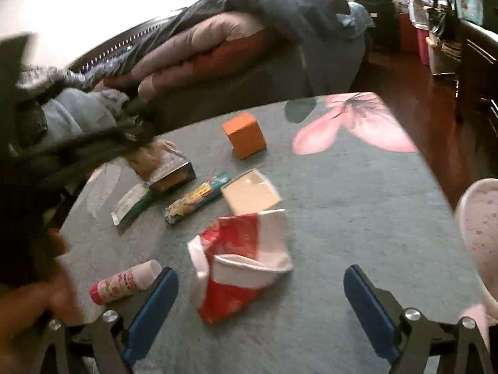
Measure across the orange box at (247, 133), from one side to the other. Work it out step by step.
True size ≈ 3.4 cm
Edge pixels: (231, 142), (259, 128)
Apparent size = sqrt((259 - 231)^2 + (142 - 128)^2) = 31 px
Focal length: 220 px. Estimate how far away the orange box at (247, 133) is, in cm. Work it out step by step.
Depth = focal length * true size / apparent size = 220 * 3.4 / 31 = 24.1 cm
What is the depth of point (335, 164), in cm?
20.4
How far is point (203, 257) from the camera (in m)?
0.127
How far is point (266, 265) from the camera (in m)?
0.140
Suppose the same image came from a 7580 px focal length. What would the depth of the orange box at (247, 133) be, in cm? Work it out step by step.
Depth = focal length * true size / apparent size = 7580 * 3.4 / 31 = 831.4 cm
